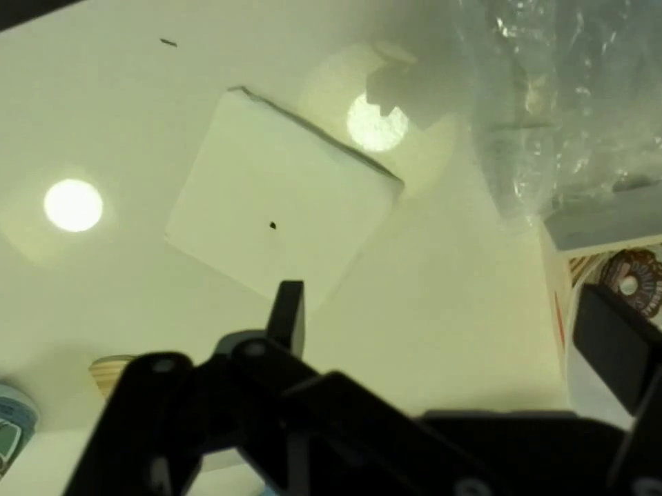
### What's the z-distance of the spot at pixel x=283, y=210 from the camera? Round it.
0.33 m

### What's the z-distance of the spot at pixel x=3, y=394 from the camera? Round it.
0.44 m

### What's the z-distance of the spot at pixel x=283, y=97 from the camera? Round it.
0.30 m

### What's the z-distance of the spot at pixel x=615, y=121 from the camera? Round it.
0.27 m

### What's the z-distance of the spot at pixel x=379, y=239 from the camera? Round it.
0.33 m

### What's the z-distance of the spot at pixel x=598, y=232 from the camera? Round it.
0.25 m

